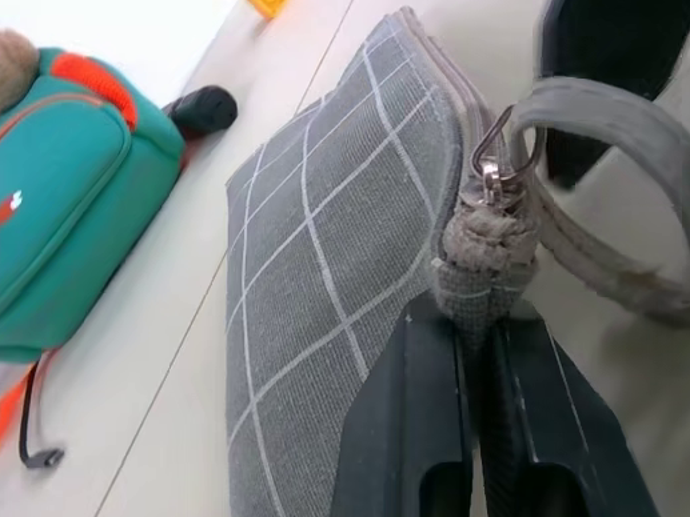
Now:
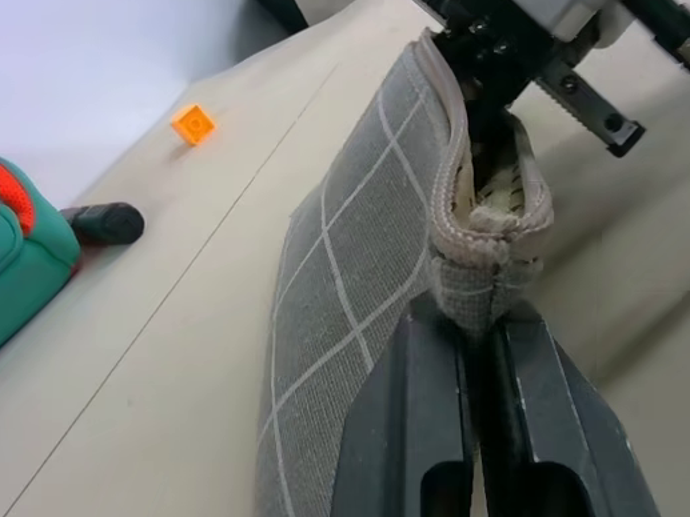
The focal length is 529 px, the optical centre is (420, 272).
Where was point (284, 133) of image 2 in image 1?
out of view
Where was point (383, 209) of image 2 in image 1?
moved
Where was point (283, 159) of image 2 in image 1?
[361, 3]
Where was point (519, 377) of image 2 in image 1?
on the gripper
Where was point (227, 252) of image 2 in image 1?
hidden
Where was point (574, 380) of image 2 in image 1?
on the gripper
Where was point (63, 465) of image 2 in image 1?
[199, 333]
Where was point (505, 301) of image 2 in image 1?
on the gripper
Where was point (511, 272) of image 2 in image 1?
on the gripper
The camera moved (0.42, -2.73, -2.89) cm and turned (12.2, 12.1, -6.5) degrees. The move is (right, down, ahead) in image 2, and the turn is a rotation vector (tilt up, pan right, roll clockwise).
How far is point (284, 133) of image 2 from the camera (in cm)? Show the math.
Same point in image 1: out of view, so can't triangulate
Estimated depth ≈ 44.5 cm
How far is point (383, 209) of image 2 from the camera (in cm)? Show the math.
Same point in image 1: it moved, so can't triangulate
Estimated depth ≈ 16.7 cm
